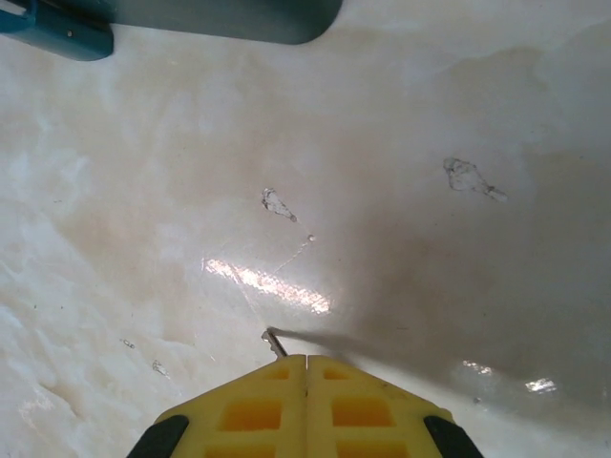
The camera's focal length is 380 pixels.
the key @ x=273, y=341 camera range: 0.121 m
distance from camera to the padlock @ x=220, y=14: 0.087 m
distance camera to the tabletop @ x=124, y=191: 0.130 m
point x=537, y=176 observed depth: 0.086 m
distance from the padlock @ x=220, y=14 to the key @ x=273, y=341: 0.093 m
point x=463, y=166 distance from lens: 0.091 m
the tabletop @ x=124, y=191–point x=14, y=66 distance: 0.064 m
